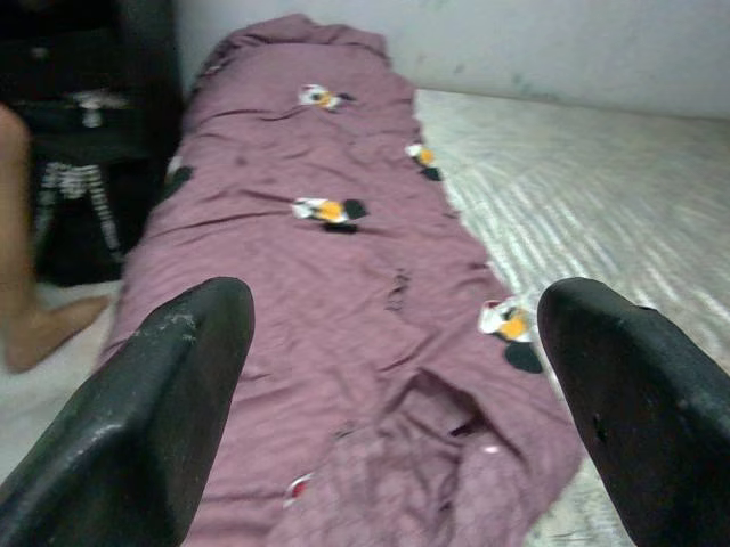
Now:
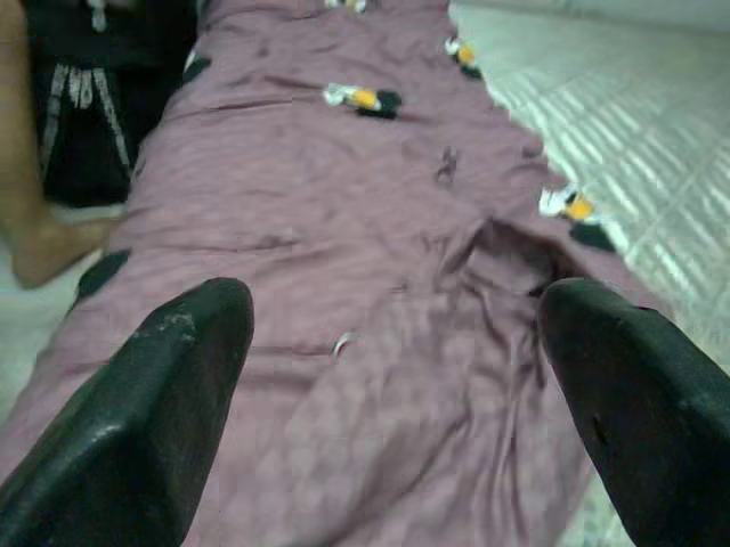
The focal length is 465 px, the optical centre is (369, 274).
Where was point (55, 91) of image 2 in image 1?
[46, 184]
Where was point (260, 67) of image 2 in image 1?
[237, 178]
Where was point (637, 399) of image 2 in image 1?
on the gripper
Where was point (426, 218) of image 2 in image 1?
[376, 344]
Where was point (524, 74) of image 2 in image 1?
[480, 169]
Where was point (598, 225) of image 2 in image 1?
[529, 343]
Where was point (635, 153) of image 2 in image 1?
[574, 255]
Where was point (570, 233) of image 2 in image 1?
[504, 353]
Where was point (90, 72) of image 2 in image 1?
[81, 168]
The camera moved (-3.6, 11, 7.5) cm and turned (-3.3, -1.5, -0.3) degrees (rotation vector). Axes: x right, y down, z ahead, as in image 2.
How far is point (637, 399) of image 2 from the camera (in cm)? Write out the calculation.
Match in image 1: it moves with the camera, so can't triangulate
Estimated depth ~ 6.8 cm
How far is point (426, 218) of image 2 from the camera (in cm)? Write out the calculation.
Match in image 1: (376, 344)
Lens distortion: small
With the camera's turn undone = (376, 344) rotated by (3.3, 1.5, 0.3) degrees = (388, 317)
Shift in y = 317 - 218 = 99 px
Pixels from centre = 317 - 274 = 43 px
Depth = (focal length * move down - pixels from centre * move ahead) / shift = (465 * 11 - 43 * 7.5) / 99 = (5115 - 322.5) / 99 = 4792.5 / 99 = 48.4 cm
